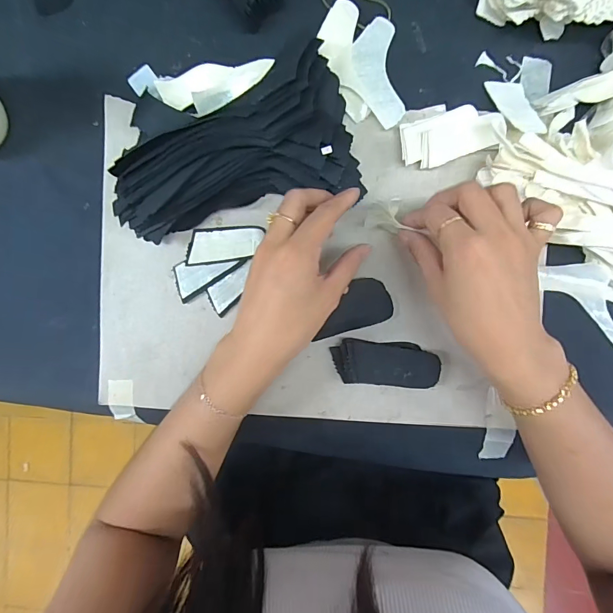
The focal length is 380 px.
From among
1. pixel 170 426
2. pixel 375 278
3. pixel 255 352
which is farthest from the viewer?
pixel 375 278

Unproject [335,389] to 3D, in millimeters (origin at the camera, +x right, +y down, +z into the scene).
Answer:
(25, 74, 337)

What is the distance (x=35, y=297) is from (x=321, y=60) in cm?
32.4

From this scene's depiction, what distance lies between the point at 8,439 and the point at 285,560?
4.087ft

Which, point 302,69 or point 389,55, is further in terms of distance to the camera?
point 389,55

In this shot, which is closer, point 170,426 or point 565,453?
point 565,453

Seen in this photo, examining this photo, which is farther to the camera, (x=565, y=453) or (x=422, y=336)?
(x=422, y=336)

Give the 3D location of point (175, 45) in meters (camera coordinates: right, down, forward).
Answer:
(-0.118, -0.233, 0.333)

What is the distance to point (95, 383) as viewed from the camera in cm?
34.2

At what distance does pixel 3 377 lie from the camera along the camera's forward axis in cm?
35.1

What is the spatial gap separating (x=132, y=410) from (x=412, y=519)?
292 millimetres

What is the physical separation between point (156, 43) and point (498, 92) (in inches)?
11.82

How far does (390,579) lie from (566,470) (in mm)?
143

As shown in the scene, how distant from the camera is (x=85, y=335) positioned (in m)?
0.34

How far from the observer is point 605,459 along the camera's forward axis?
261 millimetres

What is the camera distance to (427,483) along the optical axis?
0.40 meters

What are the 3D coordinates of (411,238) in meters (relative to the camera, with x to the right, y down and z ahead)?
(0.081, -0.053, 0.295)

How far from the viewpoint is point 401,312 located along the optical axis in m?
0.34

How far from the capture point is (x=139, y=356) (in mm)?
341

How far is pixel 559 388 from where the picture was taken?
9.97 inches

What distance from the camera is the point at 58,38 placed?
1.094 feet

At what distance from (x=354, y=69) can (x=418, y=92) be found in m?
0.06

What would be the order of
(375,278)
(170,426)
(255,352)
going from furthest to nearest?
1. (375,278)
2. (170,426)
3. (255,352)
